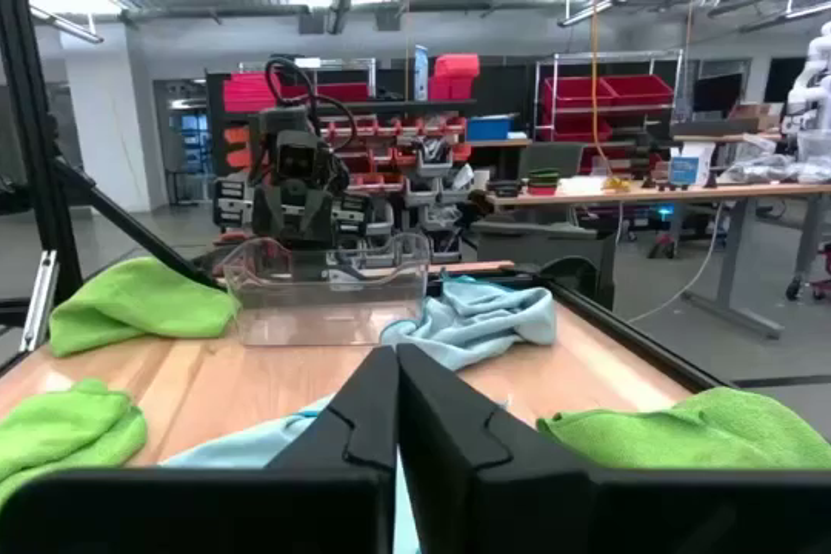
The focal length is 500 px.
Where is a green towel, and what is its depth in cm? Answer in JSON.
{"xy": [142, 299], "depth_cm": 66.2}
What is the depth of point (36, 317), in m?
0.653
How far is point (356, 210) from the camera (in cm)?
59.8
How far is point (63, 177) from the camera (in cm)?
68.8
